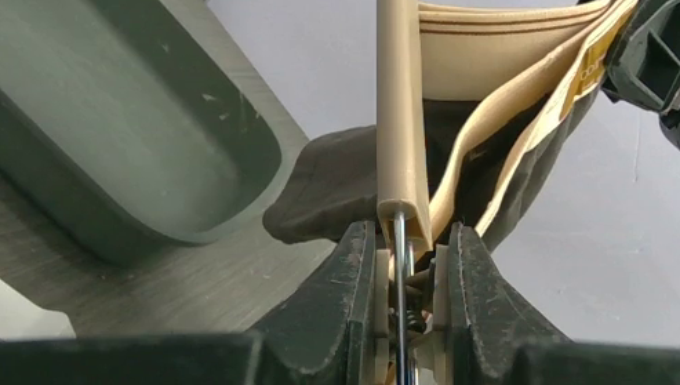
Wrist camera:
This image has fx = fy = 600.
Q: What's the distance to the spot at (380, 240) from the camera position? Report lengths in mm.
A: ~132 mm
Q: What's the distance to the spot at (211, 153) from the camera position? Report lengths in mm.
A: ~604 mm
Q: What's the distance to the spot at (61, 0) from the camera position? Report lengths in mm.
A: ~577 mm
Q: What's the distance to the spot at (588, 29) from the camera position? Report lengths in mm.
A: ~199 mm
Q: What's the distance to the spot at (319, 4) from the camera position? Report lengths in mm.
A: ~842 mm
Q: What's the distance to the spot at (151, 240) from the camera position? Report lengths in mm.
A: ~406 mm
